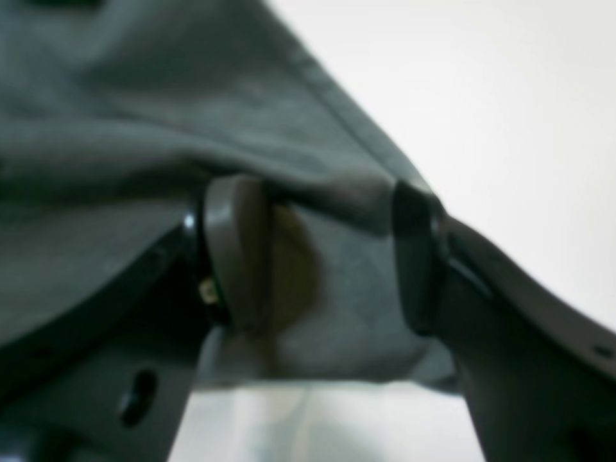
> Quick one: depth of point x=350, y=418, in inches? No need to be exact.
4 in
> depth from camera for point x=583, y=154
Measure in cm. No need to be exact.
12 cm
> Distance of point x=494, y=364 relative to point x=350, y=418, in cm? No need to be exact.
6 cm
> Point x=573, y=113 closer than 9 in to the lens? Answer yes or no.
yes
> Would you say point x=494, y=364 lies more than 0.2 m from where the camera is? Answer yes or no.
no
